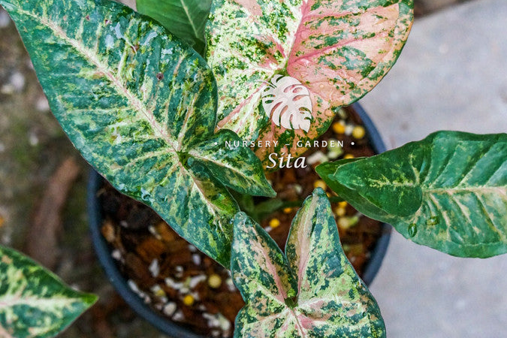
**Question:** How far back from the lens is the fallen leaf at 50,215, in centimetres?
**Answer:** Approximately 55.7cm.

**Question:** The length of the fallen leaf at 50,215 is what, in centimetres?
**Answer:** Approximately 5.7cm.

